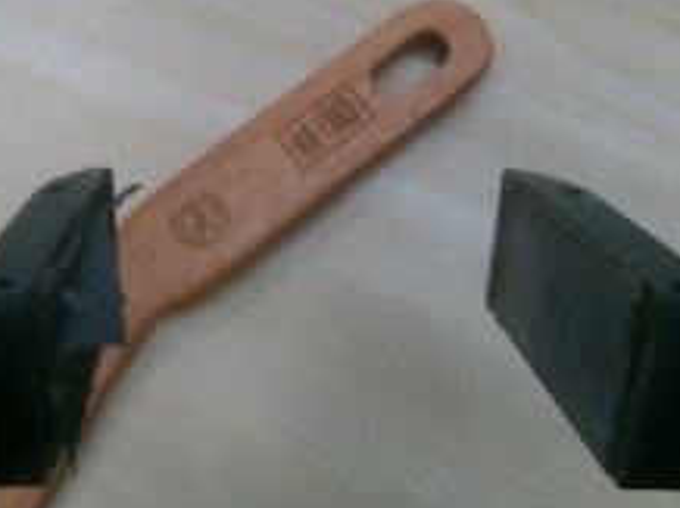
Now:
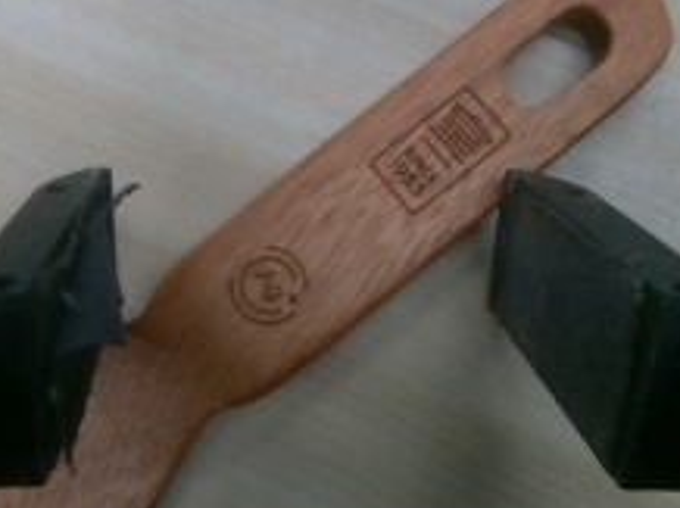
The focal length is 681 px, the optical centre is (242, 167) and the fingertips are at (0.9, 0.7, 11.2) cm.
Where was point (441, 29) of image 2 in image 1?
[330, 48]
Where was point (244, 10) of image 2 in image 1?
[193, 39]
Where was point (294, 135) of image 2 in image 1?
[223, 121]
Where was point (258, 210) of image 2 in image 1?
[194, 170]
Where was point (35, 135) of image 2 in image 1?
[42, 127]
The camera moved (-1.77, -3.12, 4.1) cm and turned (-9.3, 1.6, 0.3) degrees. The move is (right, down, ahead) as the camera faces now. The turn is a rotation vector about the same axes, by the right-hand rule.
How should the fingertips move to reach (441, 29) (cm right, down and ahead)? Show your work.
Same point in image 1: (330, 48)
Lens distortion: small
Without the rotation = (330, 48) rotated by (9.3, -1.6, -0.3) degrees = (313, -70)
Parallax in x = 313 - 441 = -128 px
Pixels from centre = 313 - 242 = 71 px
Depth = (focal length * move right - pixels from centre * move ahead) / parallax = (681 * (-1.77) - 71 * 4.1) / (-128) = (-1205.37 - 291.1) / (-128) = -1496.47 / (-128) = 11.7 cm
Right of the camera = (x - centre x) * depth / focal length = (441 - 242) * 11.7 / 681 = 3.4 cm
Down from the camera = (y - centre y) * depth / focal length = (29 - 167) * 11.7 / 681 = -2.4 cm
Offset = (right, down, depth) - fingertips = (3.4, -2.4, 11.7) - (0.9, 0.7, 11.2) = (2.5, -3.1, 0.5) cm
Between the fingers? no
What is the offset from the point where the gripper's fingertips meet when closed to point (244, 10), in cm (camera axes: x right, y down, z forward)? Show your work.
Same point in image 1: (193, 39)
Lens distortion: small
Without the rotation = (193, 39) rotated by (9.3, -1.6, -0.3) degrees = (170, -80)
Parallax in y = -80 - 10 = -90 px
Pixels from centre = -80 - 167 = -247 px
Depth = (focal length * move down - pixels from centre * move ahead) / parallax = (681 * (-3.12) - (-247) * 4.1) / (-90) = (-2124.72 - (-1012.7)) / (-90) = -1112.02 / (-90) = 12.4 cm
Right of the camera = (x - centre x) * depth / focal length = (244 - 242) * 12.4 / 681 = 0.0 cm
Down from the camera = (y - centre y) * depth / focal length = (10 - 167) * 12.4 / 681 = -2.9 cm
Offset = (right, down, depth) - fingertips = (0.0, -2.9, 12.4) - (0.9, 0.7, 11.2) = (-0.9, -3.6, 1.2) cm
Between the fingers? no
